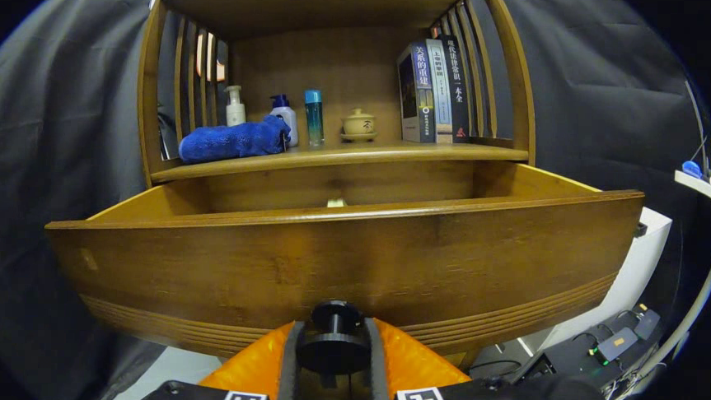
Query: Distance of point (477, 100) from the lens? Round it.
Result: About 0.47 meters.
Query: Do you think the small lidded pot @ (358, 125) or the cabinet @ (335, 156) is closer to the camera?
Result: The cabinet.
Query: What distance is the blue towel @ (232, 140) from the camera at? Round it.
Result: About 0.39 meters.
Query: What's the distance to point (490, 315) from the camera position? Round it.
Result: About 0.16 meters.
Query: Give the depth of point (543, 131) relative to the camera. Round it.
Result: About 1.07 meters.
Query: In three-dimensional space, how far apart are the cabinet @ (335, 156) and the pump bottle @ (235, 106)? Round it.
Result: About 0.41 meters.
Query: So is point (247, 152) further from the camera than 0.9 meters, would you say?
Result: No.
